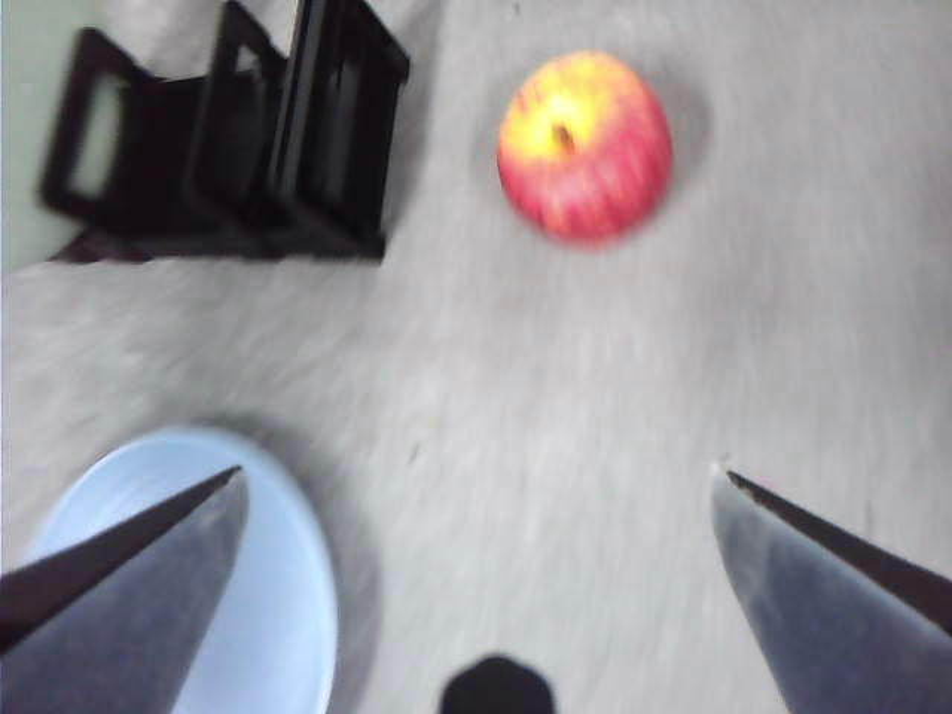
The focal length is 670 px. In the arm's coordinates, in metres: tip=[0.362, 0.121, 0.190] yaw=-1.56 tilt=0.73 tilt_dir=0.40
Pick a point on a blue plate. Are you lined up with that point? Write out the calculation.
Blue plate: pixel (265, 655)
Spot straight below the gripper: (613, 525)
Error right in the picture ≈ -0.178 m
Error up in the picture ≈ -0.061 m
Picture right, in the arm's axes = (cos(yaw), sin(yaw)) = (cos(-1.56), sin(-1.56)) = (0.011, -1.000)
Picture up, in the arm's axes = (-sin(yaw), cos(yaw)) = (1.000, 0.011)
Move = error right · picture right + error up · picture up = -0.178 · (0.011, -1.000) + (-0.061) · (1.000, 0.011) = (-0.063, 0.177) m
Goal = tip + move = (0.362, 0.121) + (-0.063, 0.177) = (0.299, 0.298) m
Distance to move = √((-0.063)² + 0.177²) = 0.188 m
Lined up (within 0.02 m)? 0.188 ≥ 0.02, so no
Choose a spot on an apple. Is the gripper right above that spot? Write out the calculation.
Apple: pixel (583, 156)
Spot straight below the gripper: (613, 525)
Error right in the picture ≈ 0.005 m (as if seen from straight overhead; perspective puts the point's pixel left of the landing spot)
Error up in the picture ≈ 0.140 m
Picture right, in the arm's axes = (cos(yaw), sin(yaw)) = (cos(-1.56), sin(-1.56)) = (0.011, -1.000)
Picture up, in the arm's axes = (-sin(yaw), cos(yaw)) = (1.000, 0.011)
Move = error right · picture right + error up · picture up = 0.005 · (0.011, -1.000) + 0.140 · (1.000, 0.011) = (0.140, -0.003) m
Goal = tip + move = (0.362, 0.121) + (0.140, -0.003) = (0.502, 0.118) m
Distance to move = √(0.140² + (-0.003)²) = 0.140 m
Lined up (within 0.02 m)? 0.140 ≥ 0.02, so no
